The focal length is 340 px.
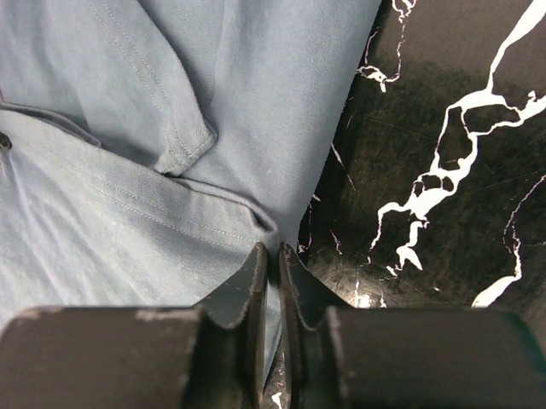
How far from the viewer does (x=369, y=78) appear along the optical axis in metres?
0.15

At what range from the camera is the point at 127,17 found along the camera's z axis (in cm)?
17.7

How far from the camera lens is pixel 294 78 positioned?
14.6 centimetres

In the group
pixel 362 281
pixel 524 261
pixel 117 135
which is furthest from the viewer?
pixel 117 135

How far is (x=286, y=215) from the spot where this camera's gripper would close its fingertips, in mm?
23

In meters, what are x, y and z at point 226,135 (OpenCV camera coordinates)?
(-0.025, -0.037, 0.169)

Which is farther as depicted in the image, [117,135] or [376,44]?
[117,135]

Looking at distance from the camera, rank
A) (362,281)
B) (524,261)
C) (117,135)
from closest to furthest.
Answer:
(524,261) < (362,281) < (117,135)

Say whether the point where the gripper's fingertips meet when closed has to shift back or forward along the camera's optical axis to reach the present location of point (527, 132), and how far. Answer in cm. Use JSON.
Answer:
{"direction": "back", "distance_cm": 1.9}

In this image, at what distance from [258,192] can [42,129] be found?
152 mm

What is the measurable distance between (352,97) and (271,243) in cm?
7.8

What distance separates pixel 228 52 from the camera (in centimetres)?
15.9

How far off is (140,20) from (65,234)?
152 millimetres

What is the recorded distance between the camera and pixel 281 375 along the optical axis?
19.0cm

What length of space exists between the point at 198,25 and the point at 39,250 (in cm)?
20.7

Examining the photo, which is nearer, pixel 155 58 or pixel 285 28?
pixel 285 28

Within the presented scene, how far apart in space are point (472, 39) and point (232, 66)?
0.10 metres

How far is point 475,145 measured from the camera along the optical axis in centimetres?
13.7

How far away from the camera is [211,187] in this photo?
17.7cm

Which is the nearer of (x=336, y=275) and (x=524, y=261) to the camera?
(x=524, y=261)

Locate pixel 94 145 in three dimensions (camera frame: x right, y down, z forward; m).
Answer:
(-0.112, -0.039, 0.205)

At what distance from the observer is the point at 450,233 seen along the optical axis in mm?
146

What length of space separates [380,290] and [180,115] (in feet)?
0.44

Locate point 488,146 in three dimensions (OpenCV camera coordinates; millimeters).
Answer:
(87, -25, 136)

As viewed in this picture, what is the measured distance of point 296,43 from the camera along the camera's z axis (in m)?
0.14

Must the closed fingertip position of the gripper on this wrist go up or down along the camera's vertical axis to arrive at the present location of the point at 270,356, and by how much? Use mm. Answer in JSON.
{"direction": "down", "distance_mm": 63}

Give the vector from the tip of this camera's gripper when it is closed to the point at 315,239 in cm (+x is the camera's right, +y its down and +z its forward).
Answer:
(2.1, -0.4, 2.1)
